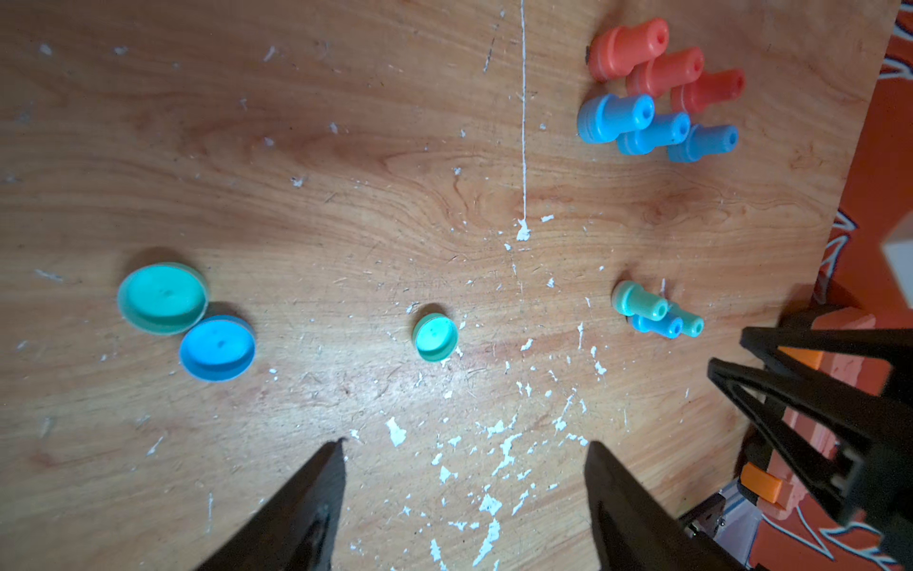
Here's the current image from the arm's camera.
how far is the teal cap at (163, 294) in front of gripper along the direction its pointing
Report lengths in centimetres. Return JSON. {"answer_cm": 4.8}
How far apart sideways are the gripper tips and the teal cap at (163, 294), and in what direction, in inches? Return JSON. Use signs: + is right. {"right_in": -4.7}
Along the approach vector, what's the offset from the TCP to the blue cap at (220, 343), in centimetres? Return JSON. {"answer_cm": 5.1}
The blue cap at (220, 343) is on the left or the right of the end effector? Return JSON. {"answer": "left"}
